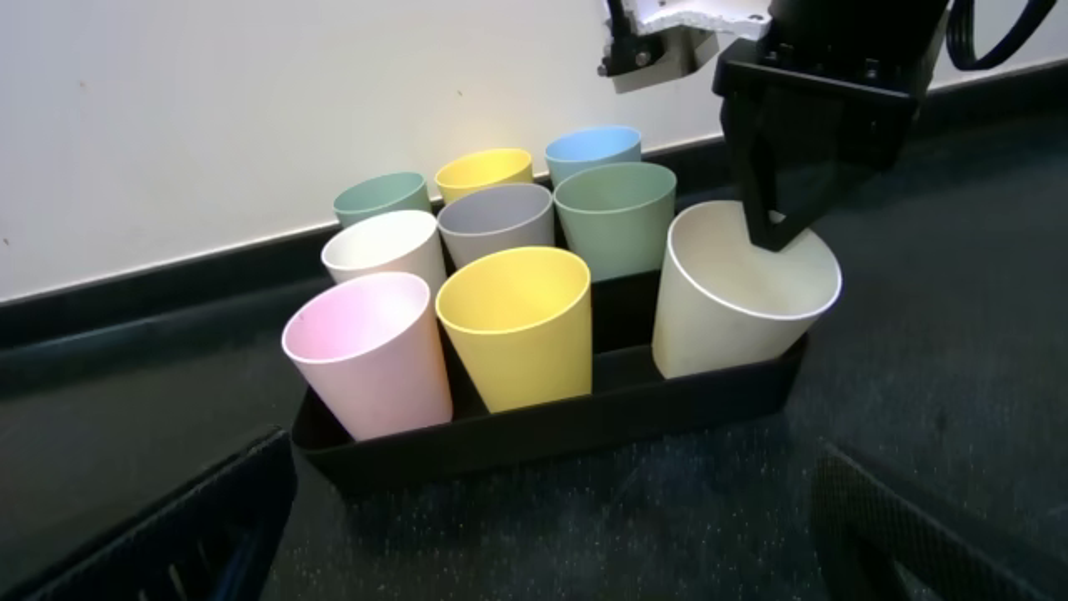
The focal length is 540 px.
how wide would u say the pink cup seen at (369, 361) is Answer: 6.8 centimeters.
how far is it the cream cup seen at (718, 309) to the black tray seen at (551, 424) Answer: 9.7 centimeters.
